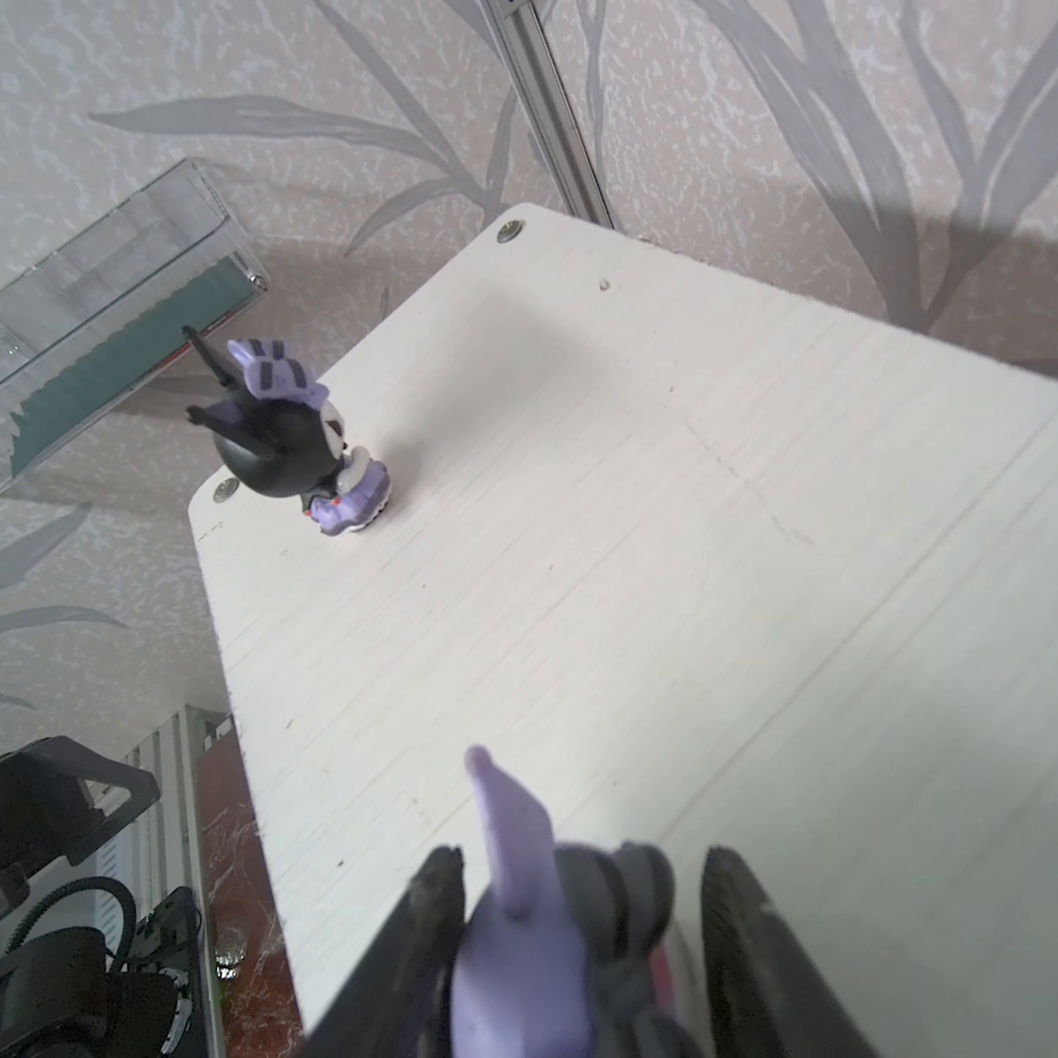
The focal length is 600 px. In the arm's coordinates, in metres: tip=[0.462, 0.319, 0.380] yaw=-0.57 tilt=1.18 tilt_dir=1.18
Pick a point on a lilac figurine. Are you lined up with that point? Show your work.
Lilac figurine: pixel (529, 936)
Where the gripper would land if it went straight down: (569, 873)
Gap right in the picture ≈ 0.002 m
Gap up in the picture ≈ -0.011 m
Picture right, in the arm's axes = (cos(yaw), sin(yaw)) = (cos(-0.57), sin(-0.57)) = (0.842, -0.540)
Picture up, in the arm's axes = (-sin(yaw), cos(yaw)) = (0.540, 0.842)
Move = gap right * picture right + gap up * picture up = 0.002 * (0.842, -0.540) + (-0.011) * (0.540, 0.842) = (-0.004, -0.010) m
New position = tip + move = (0.462, 0.319) + (-0.004, -0.010) = (0.458, 0.309) m
Length of the move = sqrt((-0.004)^2 + (-0.010)^2) = 0.011 m
Lined up (within 0.02 m)? 0.011 < 0.02, so yes
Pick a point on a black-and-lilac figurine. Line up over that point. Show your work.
Black-and-lilac figurine: pixel (282, 447)
Where the gripper would land if it went straight down: (569, 873)
Gap right in the picture ≈ -0.076 m
Gap up in the picture ≈ 0.101 m
Picture right, in the arm's axes = (cos(yaw), sin(yaw)) = (cos(-0.57), sin(-0.57)) = (0.842, -0.540)
Picture up, in the arm's axes = (-sin(yaw), cos(yaw)) = (0.540, 0.842)
Move = gap right * picture right + gap up * picture up = -0.076 * (0.842, -0.540) + 0.101 * (0.540, 0.842) = (-0.009, 0.126) m
New position = tip + move = (0.462, 0.319) + (-0.009, 0.126) = (0.453, 0.445) m
Length of the move = sqrt((-0.009)^2 + 0.126^2) = 0.126 m
Lined up already (within 0.02 m)? 0.126 >= 0.02, so no
